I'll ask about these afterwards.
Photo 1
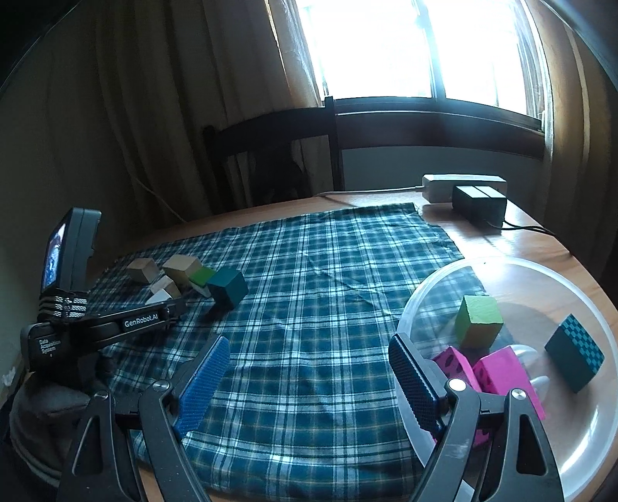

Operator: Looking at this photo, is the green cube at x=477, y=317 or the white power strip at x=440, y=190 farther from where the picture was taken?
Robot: white power strip
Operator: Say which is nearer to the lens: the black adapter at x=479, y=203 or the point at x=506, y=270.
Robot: point at x=506, y=270
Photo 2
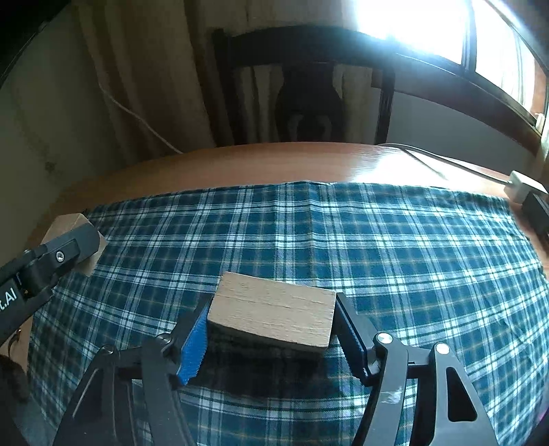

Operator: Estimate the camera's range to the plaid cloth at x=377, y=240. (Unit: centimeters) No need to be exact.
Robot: 15
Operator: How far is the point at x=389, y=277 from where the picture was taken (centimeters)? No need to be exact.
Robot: 13
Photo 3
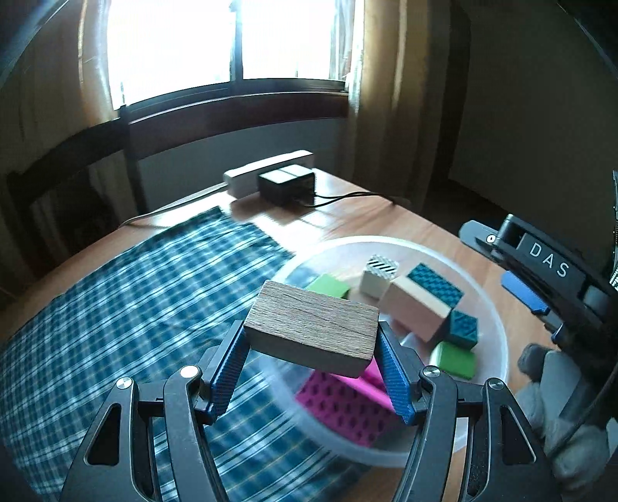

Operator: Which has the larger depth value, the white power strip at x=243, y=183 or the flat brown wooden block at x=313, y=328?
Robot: white power strip
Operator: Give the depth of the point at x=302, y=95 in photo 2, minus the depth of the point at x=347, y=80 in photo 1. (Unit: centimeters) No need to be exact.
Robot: -26
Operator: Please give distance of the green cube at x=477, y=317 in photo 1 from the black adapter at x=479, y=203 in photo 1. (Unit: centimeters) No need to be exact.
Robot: 24
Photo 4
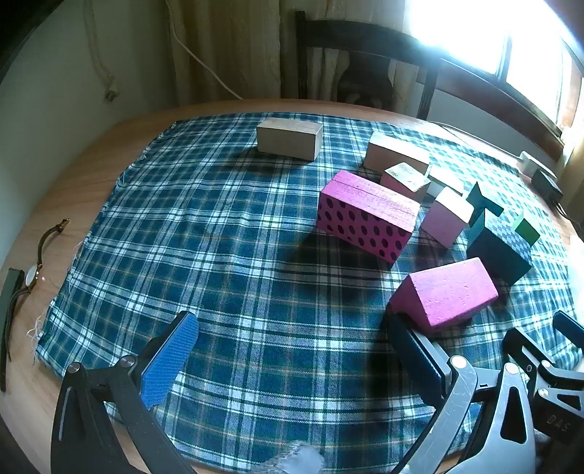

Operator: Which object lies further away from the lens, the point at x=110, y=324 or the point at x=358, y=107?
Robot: point at x=358, y=107
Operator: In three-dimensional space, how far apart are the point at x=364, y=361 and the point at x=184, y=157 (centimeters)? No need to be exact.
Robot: 25
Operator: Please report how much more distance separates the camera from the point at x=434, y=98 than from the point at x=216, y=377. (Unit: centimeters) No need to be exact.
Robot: 38
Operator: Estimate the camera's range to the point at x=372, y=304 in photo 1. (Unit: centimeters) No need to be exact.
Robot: 21
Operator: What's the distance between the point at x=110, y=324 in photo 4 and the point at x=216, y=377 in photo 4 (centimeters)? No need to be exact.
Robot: 8
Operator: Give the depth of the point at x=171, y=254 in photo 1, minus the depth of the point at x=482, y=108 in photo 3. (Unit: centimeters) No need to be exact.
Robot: -116
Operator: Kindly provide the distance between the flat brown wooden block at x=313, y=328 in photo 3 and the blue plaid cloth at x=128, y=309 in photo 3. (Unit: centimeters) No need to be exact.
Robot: 23
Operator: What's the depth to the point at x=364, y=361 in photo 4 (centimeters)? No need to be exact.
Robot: 10
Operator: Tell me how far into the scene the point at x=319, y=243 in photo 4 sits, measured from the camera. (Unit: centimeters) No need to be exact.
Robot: 14
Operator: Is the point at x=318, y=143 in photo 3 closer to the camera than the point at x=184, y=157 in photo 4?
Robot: no
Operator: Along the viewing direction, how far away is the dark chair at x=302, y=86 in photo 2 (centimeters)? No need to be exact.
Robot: 33
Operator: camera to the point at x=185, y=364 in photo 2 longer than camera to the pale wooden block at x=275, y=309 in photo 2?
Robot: no
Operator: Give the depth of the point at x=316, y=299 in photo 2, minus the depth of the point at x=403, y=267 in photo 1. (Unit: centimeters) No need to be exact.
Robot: -15
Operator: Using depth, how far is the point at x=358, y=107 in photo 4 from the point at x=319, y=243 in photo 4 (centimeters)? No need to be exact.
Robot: 34
